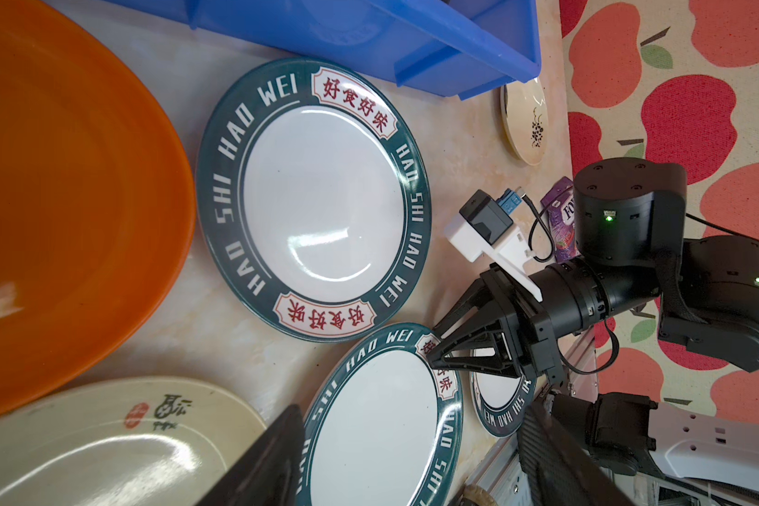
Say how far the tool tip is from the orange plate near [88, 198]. 6.4 inches
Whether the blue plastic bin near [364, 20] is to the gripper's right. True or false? False
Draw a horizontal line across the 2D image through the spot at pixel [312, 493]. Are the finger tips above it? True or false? True
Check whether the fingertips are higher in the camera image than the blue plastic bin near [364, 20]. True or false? False
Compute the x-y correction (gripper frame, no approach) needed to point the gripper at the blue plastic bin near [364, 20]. Left: 1.1 inches; up: 4.5 inches
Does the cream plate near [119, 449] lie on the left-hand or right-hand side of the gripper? Left
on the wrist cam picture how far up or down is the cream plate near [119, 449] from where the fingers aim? Down: 2.2 inches
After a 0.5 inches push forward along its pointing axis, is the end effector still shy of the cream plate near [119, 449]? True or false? True
